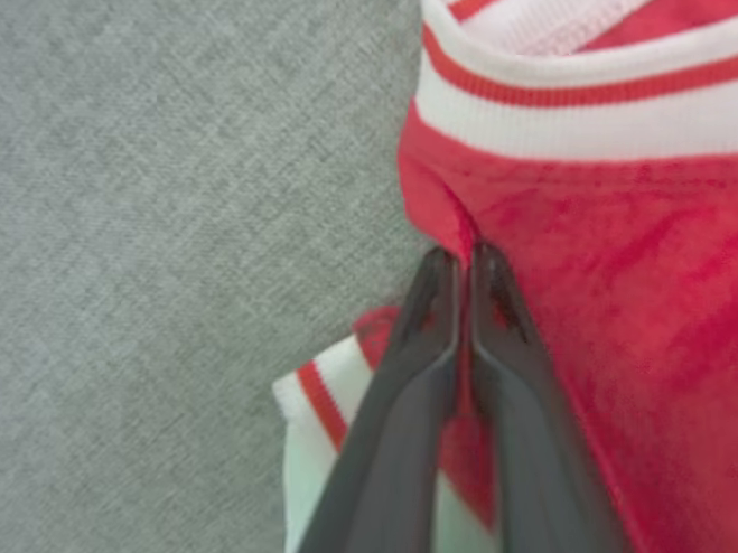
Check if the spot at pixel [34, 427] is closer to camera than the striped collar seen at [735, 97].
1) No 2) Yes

1

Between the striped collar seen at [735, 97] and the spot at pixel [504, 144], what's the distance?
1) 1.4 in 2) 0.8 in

1

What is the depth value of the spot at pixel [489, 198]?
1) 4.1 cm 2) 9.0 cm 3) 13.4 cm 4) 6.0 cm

2

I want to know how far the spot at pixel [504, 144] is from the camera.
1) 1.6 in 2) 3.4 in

2

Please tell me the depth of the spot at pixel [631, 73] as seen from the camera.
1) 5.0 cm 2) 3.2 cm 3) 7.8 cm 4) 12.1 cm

3

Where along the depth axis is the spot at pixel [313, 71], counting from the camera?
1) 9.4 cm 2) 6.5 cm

1

